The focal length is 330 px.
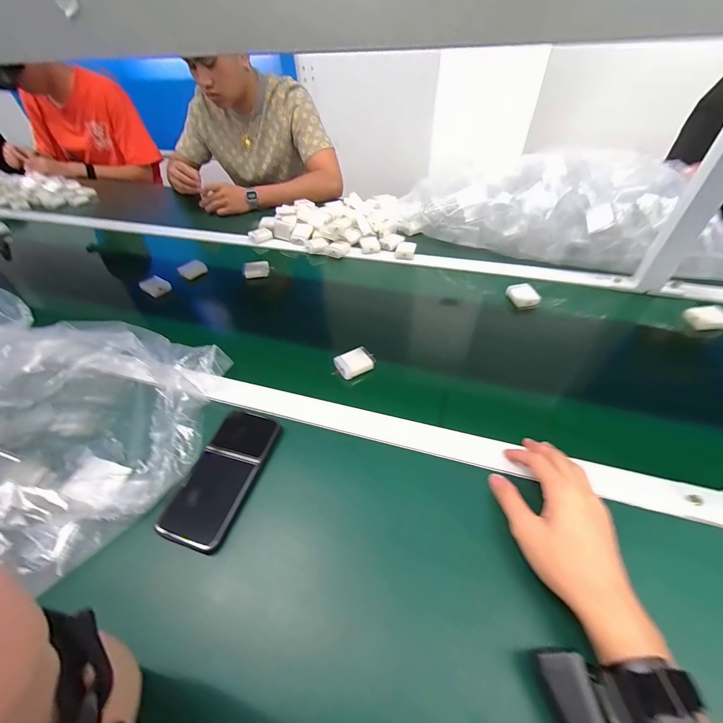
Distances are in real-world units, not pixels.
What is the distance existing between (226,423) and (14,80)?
54.77 inches

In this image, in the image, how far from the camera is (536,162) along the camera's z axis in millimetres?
694

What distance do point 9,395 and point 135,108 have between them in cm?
132.9

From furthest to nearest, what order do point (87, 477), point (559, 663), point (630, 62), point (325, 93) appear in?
point (325, 93) > point (630, 62) > point (87, 477) > point (559, 663)

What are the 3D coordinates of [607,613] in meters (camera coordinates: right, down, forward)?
(0.187, 0.193, 0.257)

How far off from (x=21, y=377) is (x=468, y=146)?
1.43m

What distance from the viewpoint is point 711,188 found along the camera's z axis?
1.684 ft

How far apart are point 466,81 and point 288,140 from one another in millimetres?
649

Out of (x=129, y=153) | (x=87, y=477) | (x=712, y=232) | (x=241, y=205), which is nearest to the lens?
(x=87, y=477)

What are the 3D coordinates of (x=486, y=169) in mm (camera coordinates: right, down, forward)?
(475, -732, 1288)

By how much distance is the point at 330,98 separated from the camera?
155.1 centimetres

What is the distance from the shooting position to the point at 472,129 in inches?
48.00

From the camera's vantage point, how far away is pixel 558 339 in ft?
2.73

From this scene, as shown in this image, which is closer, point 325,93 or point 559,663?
point 559,663

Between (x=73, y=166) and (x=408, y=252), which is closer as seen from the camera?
(x=408, y=252)

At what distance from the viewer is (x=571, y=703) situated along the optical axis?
239mm

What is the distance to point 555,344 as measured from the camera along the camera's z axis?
2.763 ft

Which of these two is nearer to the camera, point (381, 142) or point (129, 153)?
point (129, 153)

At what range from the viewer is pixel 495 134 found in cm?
121.9

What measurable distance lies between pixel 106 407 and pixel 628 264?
934 mm

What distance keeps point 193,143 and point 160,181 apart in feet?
1.57

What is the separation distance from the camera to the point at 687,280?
0.64m

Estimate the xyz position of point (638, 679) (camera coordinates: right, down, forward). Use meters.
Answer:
(0.187, 0.215, 0.228)
